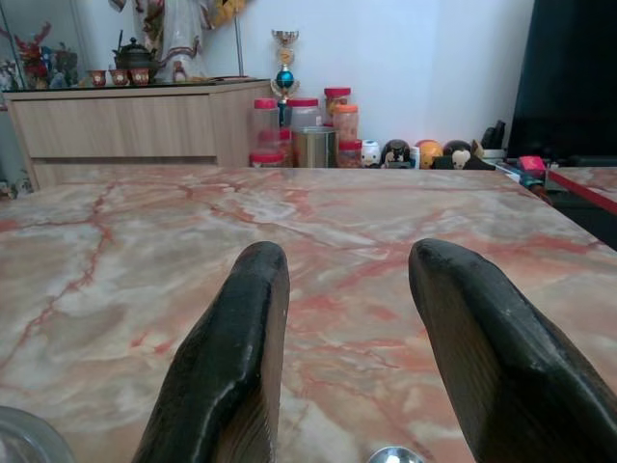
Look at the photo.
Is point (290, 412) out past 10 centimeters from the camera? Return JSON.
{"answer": true}
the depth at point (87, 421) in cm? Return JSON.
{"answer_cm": 22.8}
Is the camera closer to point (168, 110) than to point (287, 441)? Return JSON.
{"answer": false}
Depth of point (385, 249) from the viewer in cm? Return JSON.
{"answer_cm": 43.8}
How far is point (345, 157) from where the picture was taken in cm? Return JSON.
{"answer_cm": 127.1}
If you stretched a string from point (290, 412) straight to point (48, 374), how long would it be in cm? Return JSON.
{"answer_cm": 17.1}
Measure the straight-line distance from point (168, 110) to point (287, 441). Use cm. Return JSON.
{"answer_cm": 86.5}
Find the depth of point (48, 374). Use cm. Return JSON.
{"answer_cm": 26.4}
